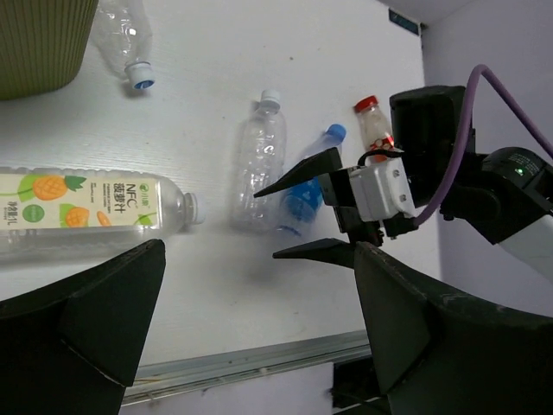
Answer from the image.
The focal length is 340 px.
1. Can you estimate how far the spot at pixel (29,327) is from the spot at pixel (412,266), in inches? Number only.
28.5
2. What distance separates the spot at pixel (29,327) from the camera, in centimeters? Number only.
6.8
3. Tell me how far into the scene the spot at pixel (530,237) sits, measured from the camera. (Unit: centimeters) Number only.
28.5
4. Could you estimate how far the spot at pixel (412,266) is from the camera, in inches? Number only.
27.5
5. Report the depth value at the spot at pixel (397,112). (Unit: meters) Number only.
0.331
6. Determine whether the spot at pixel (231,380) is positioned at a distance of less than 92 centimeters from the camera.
yes
